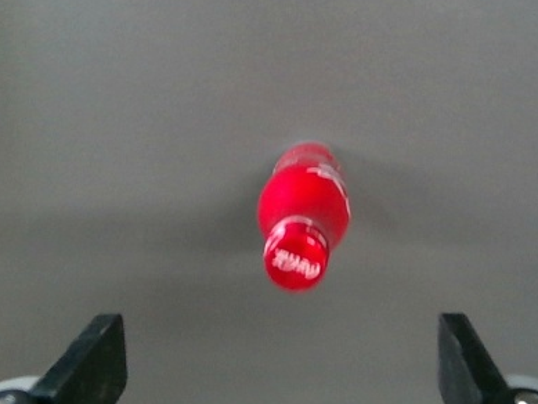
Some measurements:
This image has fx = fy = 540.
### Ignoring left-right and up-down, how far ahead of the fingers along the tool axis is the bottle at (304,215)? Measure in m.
0.090 m along the approach axis.

